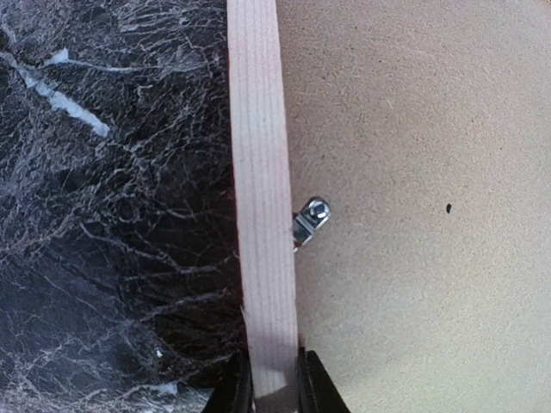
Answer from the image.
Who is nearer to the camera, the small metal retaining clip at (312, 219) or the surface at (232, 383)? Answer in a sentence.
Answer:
The surface at (232, 383) is closer to the camera.
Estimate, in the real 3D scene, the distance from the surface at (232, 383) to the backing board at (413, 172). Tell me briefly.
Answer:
approx 9.1 cm
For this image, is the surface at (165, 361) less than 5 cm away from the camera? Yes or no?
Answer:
No
